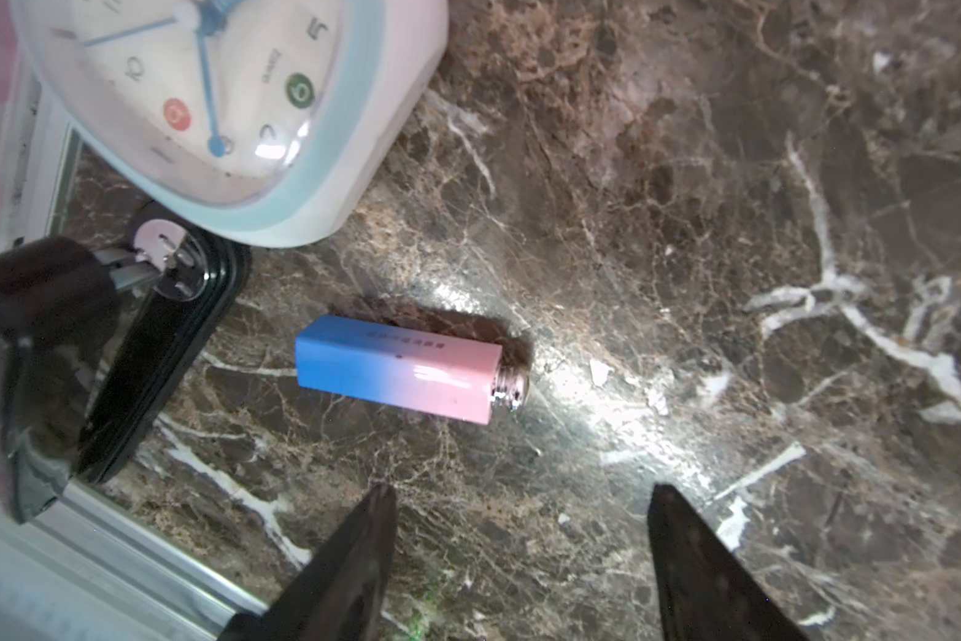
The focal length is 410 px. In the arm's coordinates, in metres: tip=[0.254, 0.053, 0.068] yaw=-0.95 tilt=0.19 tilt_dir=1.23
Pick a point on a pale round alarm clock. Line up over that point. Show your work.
Pale round alarm clock: at (235, 35)
Where the gripper would land: (540, 366)
Gap right in the image ≈ -0.071 m
Gap up in the image ≈ 0.097 m
Image right, in the arm's axes = (cos(yaw), sin(yaw)) = (cos(-0.95), sin(-0.95)) = (0.582, -0.813)
Image up, in the arm's axes = (-sin(yaw), cos(yaw)) = (0.813, 0.582)
Move = gap right × image right + gap up × image up = -0.071 × (0.582, -0.813) + 0.097 × (0.813, 0.582) = (0.038, 0.114) m
Goal = tip + move = (0.254, 0.053) + (0.038, 0.114) = (0.292, 0.167) m
Length of the move = √(0.038² + 0.114²) = 0.120 m
Lined up to begin with (within 0.02 m)? 0.120 ≥ 0.02, so no
